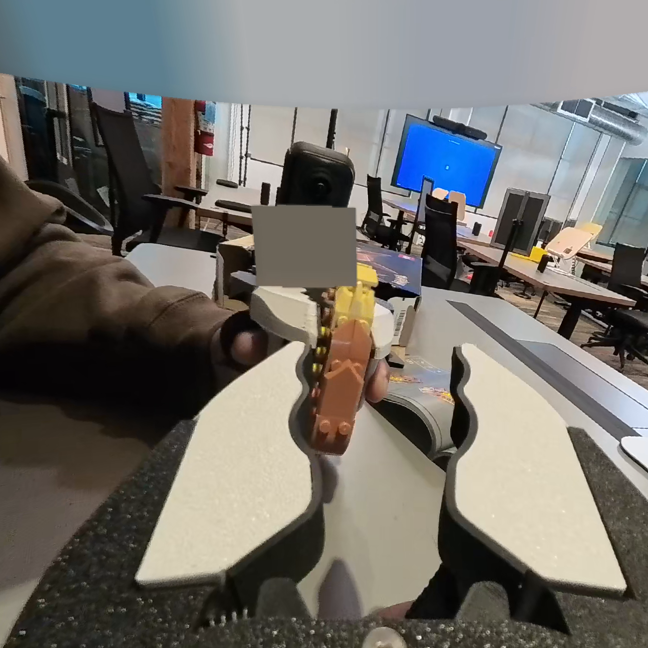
The actual distance between point x=620, y=615 and point x=88, y=624 is close to eight centimetres.
When point x=88, y=624 and point x=120, y=270 are compared by camera distance, the farther is point x=120, y=270.
distance from point x=4, y=184 to point x=290, y=363 is roughly thirty-six centimetres
The actual distance between point x=273, y=428 and point x=120, y=270 is close to thirty-three centimetres.
